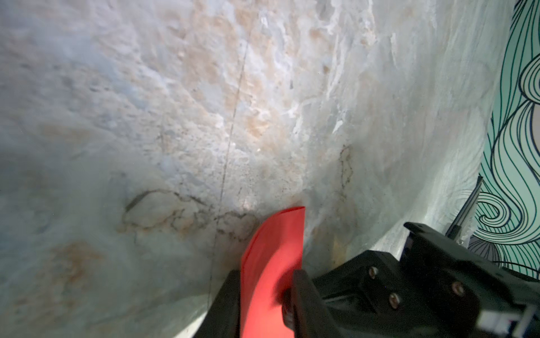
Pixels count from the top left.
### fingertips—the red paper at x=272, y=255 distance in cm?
Looks like 1.1cm.

